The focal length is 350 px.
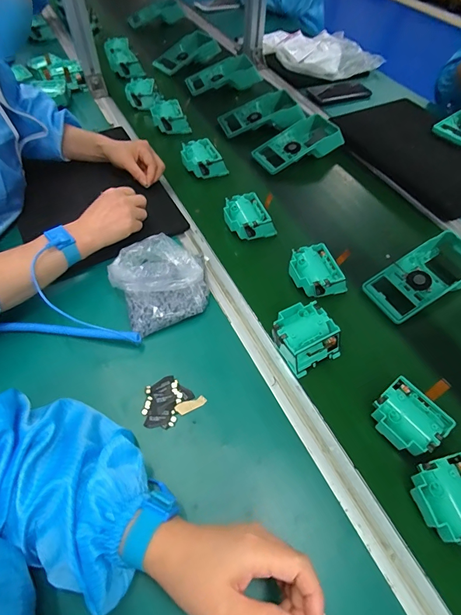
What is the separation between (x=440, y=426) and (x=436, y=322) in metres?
0.204

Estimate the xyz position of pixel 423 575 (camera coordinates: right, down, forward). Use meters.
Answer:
(0.189, 0.261, 0.342)

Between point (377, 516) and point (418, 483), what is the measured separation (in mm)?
55

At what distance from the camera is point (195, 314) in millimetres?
494

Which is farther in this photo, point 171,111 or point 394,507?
point 171,111

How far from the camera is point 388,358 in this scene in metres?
0.486

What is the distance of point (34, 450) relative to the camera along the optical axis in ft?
1.042

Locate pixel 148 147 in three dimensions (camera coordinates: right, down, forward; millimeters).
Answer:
(-148, -288, 632)

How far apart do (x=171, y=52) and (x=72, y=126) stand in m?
0.558

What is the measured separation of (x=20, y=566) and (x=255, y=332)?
1.104 feet

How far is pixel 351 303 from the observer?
536mm

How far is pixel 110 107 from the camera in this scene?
0.858 metres

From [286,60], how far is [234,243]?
69.6cm

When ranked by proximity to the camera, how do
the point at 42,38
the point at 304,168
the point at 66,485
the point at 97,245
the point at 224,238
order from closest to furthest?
the point at 66,485
the point at 97,245
the point at 224,238
the point at 304,168
the point at 42,38

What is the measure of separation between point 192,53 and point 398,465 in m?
1.127

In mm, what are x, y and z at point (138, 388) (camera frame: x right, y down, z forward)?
(-113, 100, 432)

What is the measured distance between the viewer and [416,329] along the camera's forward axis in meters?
0.525

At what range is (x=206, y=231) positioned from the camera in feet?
2.112

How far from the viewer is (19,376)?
0.481 metres

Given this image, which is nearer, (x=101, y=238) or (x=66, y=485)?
(x=66, y=485)

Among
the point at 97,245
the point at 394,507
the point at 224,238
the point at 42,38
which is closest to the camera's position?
the point at 394,507

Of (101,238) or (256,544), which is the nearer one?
(256,544)

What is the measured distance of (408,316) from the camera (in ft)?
1.659
